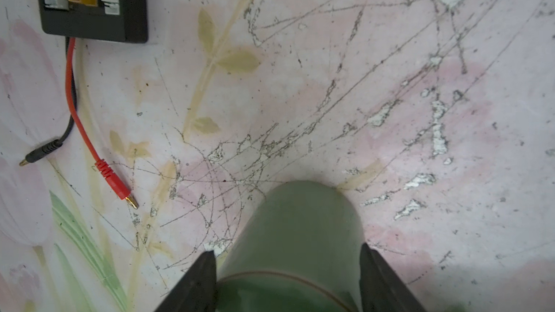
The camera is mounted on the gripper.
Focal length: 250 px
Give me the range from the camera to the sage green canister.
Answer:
8.5 cm
